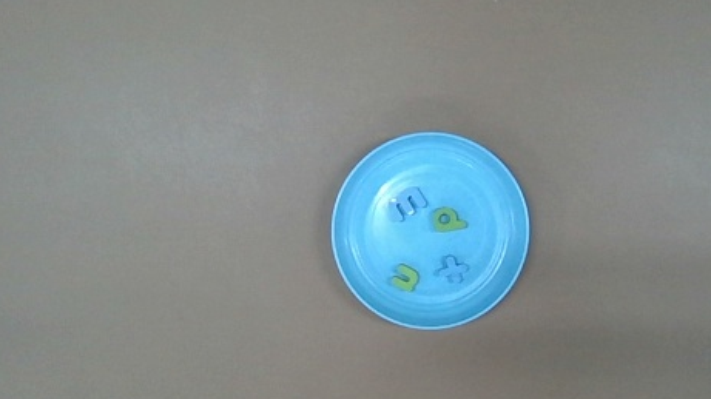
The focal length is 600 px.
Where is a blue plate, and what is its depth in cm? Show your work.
Location: (434, 231)
Opposite edges: (330, 231), (529, 231)
Apparent size = 529 - 330 = 199 px
Physical size ≈ 20.2 cm
Depth = focal length * physical size / apparent size = 600 * 20.2 / 199 = 60.9 cm
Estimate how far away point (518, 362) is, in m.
0.645
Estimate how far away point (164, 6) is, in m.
0.604
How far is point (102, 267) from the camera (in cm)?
62.8
